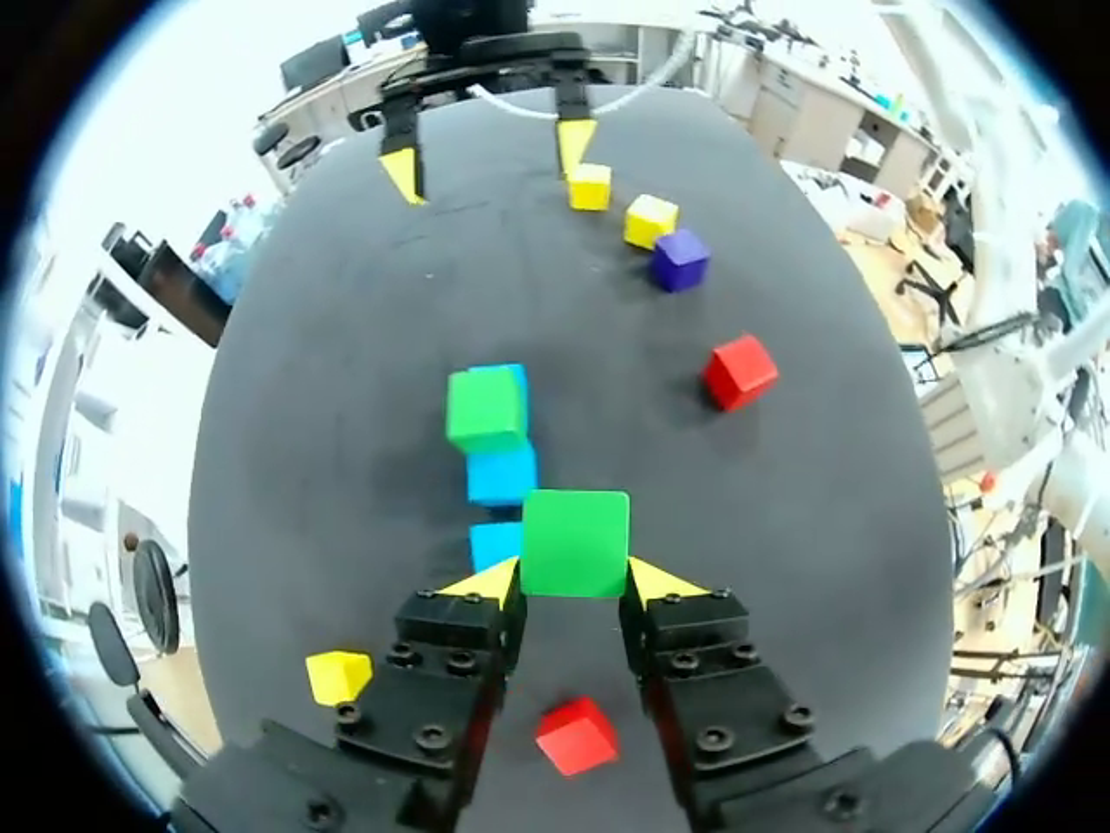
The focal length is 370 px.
<question>Would the red cube near (741, 372) get closer to the centre if the camera's view shifted left?</question>
<answer>No</answer>
<question>Between the red cube near (741, 372) and the image centre, which has the smaller pixel x-coordinate, the object or the centre?</question>
<answer>The centre</answer>
<question>If you slide a sheet of paper down over the printed photo from its top edge, which of the red cube near (741, 372) or the yellow cube near (652, 217) gets hidden first?</question>
<answer>The yellow cube</answer>
<question>In pixel coordinates with the origin at the top-left and y increasing downward, which has the larger y value: the green cube near (576, 530) or the red cube near (741, 372)?</question>
<answer>The green cube</answer>
<question>Which of the green cube near (576, 530) or the red cube near (741, 372) could the wrist camera touch with a shorter straight move?</question>
<answer>The green cube</answer>
